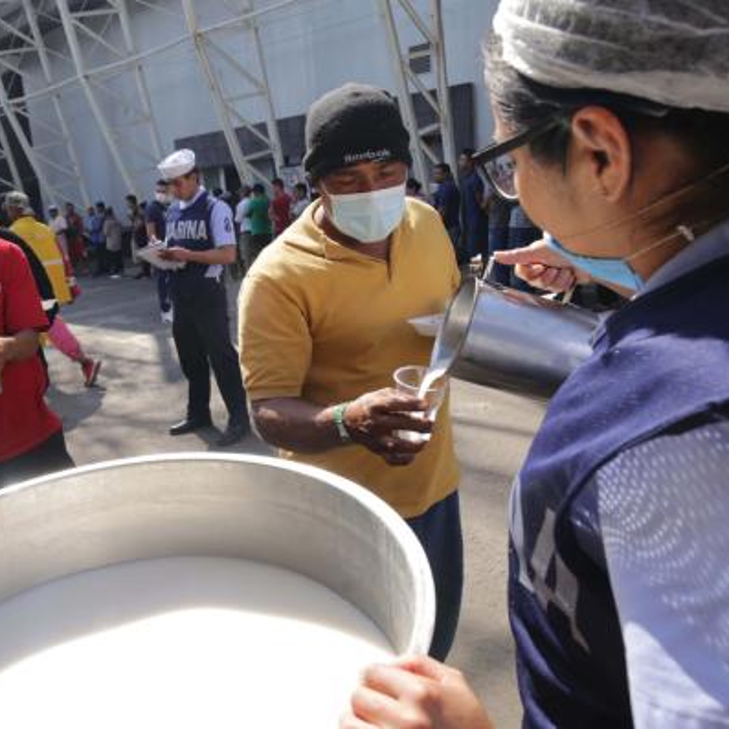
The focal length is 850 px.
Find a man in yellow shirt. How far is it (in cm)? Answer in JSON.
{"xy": [360, 327], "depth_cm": 149.4}
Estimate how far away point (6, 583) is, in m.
1.08
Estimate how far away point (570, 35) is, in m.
0.68
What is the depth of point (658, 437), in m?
0.61
